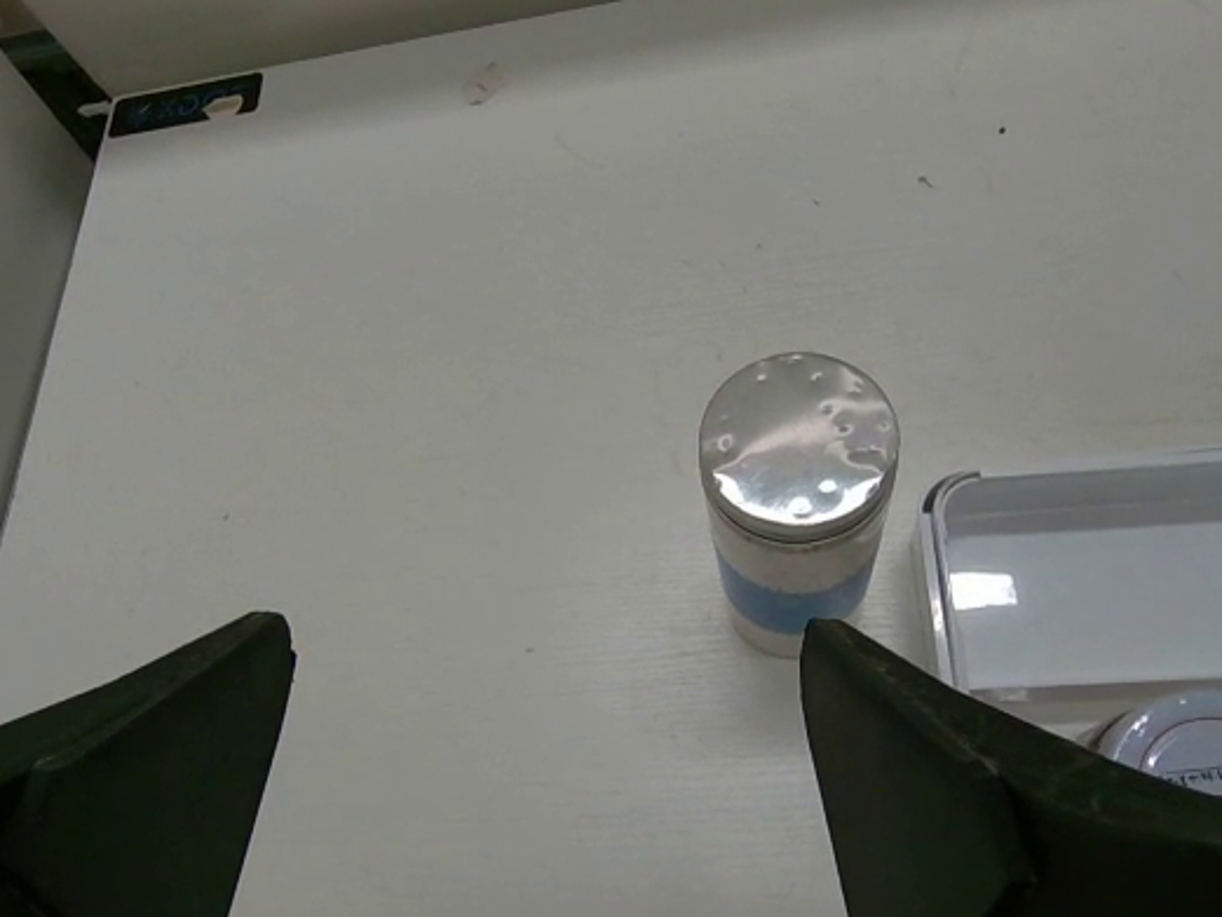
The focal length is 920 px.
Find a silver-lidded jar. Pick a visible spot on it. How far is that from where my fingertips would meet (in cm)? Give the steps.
Where the fingertips would meet: at (540, 638), depth ~ 14.9 cm
Silver-lidded jar: at (796, 430), depth ~ 26.6 cm
Ahead = object depth - fingertip depth = 26.6 - 14.9 = 11.7 cm
Right of the fingertips ~ 7.0 cm
Down from the fingertips ~ -4.7 cm
Total distance = sqrt(ahead**2 + right**2 + down**2) = sqrt(11.7**2 + 7.0**2 + (-4.7)**2) = 14.4 cm
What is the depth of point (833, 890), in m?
0.355
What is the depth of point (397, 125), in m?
0.560
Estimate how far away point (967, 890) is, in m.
0.085
